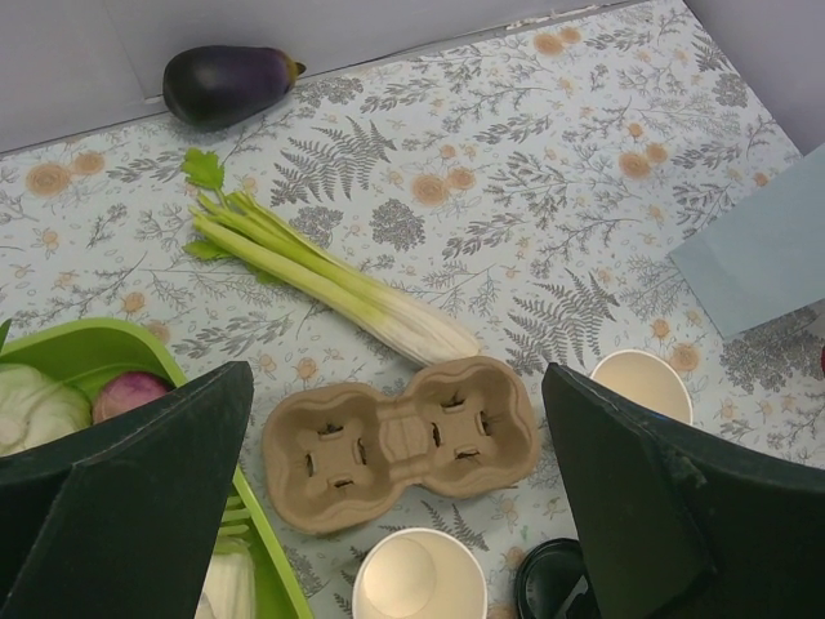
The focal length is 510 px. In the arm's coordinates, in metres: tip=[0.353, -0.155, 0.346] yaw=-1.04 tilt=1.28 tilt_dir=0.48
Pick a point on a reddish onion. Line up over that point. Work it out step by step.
Reddish onion: at (129, 393)
Spot straight below the gripper: (342, 472)
Offset right in the image ≈ -0.164 m
Offset up in the image ≈ 0.049 m
Image right, in the arm's axes = (cos(yaw), sin(yaw)) = (cos(-1.04), sin(-1.04)) = (0.506, -0.862)
Image up, in the arm's axes = (-sin(yaw), cos(yaw)) = (0.862, 0.506)
Move = offset right × image right + offset up × image up = -0.164 × (0.506, -0.862) + 0.049 × (0.862, 0.506) = (-0.041, 0.166) m
Goal = tip + move = (0.353, -0.155) + (-0.041, 0.166) = (0.312, 0.011) m
Distance to move = √((-0.041)² + 0.166²) = 0.171 m
Lined up already (within 0.02 m)? 0.171 ≥ 0.02, so no
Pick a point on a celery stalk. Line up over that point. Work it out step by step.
Celery stalk: at (322, 276)
Spot straight below the gripper: (342, 472)
Offset right in the image ≈ -0.028 m
Offset up in the image ≈ 0.175 m
Image right, in the arm's axes = (cos(yaw), sin(yaw)) = (cos(-1.04), sin(-1.04)) = (0.506, -0.862)
Image up, in the arm's axes = (-sin(yaw), cos(yaw)) = (0.862, 0.506)
Move = offset right × image right + offset up × image up = -0.028 × (0.506, -0.862) + 0.175 × (0.862, 0.506) = (0.137, 0.113) m
Goal = tip + move = (0.353, -0.155) + (0.137, 0.113) = (0.490, -0.042) m
Distance to move = √(0.137² + 0.113²) = 0.178 m
Lined up already (within 0.02 m)? 0.178 ≥ 0.02, so no
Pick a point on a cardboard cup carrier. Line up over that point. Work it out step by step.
Cardboard cup carrier: at (400, 445)
Spot straight below the gripper: (342, 472)
Offset right in the image ≈ 0.041 m
Offset up in the image ≈ 0.017 m
Image right, in the arm's axes = (cos(yaw), sin(yaw)) = (cos(-1.04), sin(-1.04)) = (0.506, -0.862)
Image up, in the arm's axes = (-sin(yaw), cos(yaw)) = (0.862, 0.506)
Move = offset right × image right + offset up × image up = 0.041 × (0.506, -0.862) + 0.017 × (0.862, 0.506) = (0.035, -0.027) m
Goal = tip + move = (0.353, -0.155) + (0.035, -0.027) = (0.388, -0.182) m
Distance to move = √(0.035² + (-0.027)²) = 0.044 m
Lined up already (within 0.02 m)? 0.044 ≥ 0.02, so no
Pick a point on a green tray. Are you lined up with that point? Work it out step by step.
Green tray: at (90, 346)
Spot straight below the gripper: (342, 472)
Offset right in the image ≈ -0.203 m
Offset up in the image ≈ 0.087 m
Image right, in the arm's axes = (cos(yaw), sin(yaw)) = (cos(-1.04), sin(-1.04)) = (0.506, -0.862)
Image up, in the arm's axes = (-sin(yaw), cos(yaw)) = (0.862, 0.506)
Move = offset right × image right + offset up × image up = -0.203 × (0.506, -0.862) + 0.087 × (0.862, 0.506) = (-0.028, 0.219) m
Goal = tip + move = (0.353, -0.155) + (-0.028, 0.219) = (0.325, 0.064) m
Distance to move = √((-0.028)² + 0.219²) = 0.221 m
Lined up (within 0.02 m)? 0.221 ≥ 0.02, so no
